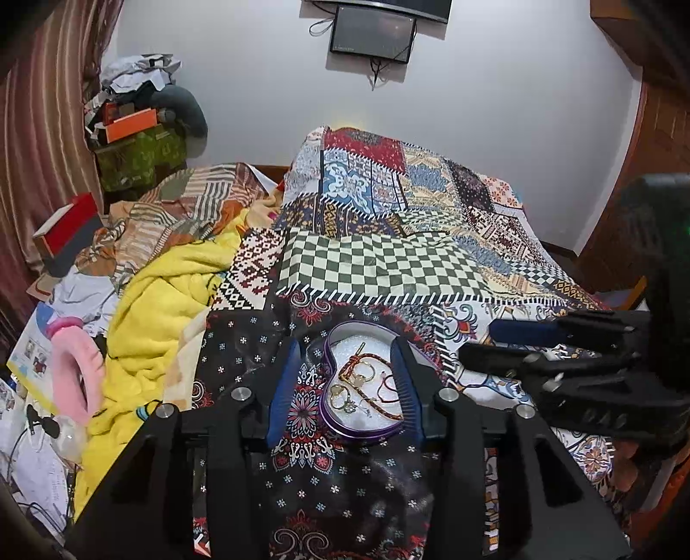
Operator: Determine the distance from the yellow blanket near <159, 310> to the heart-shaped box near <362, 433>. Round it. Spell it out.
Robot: Twenty-nine centimetres.
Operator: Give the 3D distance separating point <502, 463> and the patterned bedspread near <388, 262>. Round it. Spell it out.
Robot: Twenty-eight centimetres.
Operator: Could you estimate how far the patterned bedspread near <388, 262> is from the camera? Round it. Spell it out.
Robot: Thirty-three centimetres.
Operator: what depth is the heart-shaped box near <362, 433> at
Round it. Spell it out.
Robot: Sixteen centimetres.
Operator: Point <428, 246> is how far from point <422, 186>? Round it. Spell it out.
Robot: Thirty-eight centimetres.
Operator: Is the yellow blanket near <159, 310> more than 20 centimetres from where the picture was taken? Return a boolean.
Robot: True
